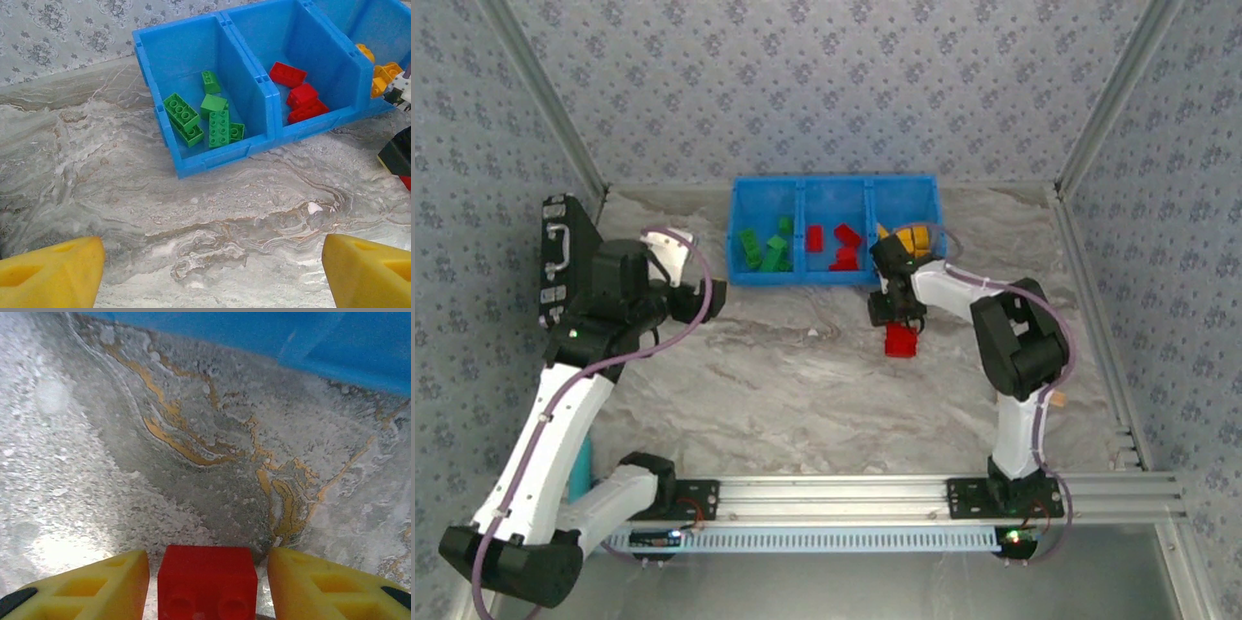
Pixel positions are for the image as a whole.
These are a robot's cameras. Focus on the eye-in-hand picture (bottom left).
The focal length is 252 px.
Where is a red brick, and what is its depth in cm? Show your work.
Pixel: (205, 581)
Edge pixels: (157, 582), (257, 582)
Span in pixels = 257 - 157 = 100 px
Physical span ≈ 3.1 cm
Distance from the camera = focal length · physical span / span in pixels = 252 · 3.1 / 100 = 7.8 cm
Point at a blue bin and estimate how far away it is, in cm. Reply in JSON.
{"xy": [334, 344], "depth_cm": 8.2}
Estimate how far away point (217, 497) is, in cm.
9.3
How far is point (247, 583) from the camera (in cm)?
7.7
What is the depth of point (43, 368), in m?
0.086
